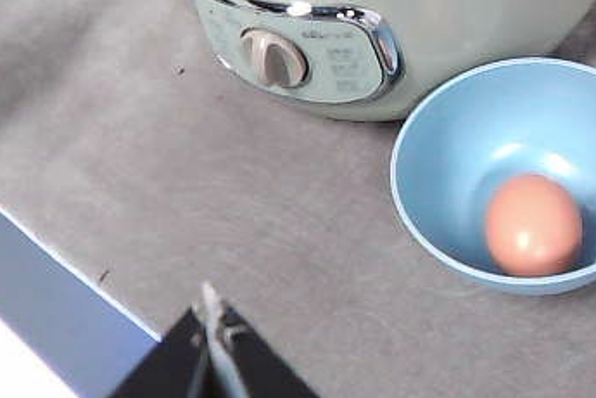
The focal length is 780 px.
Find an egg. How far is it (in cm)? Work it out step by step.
Position in the image: (536, 222)
Opposite edges: (533, 173), (533, 276)
Span in the image = 276 − 173 = 103 px
Actual span ≈ 5.1 cm
Depth = focal length × actual span / span in the image = 780 × 5.1 / 103 = 38.6 cm
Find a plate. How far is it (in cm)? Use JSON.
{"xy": [458, 132], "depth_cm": 40.4}
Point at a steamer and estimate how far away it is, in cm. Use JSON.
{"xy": [458, 4], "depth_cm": 36.3}
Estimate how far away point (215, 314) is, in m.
0.12
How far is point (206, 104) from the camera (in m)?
0.52
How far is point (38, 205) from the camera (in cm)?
52.8
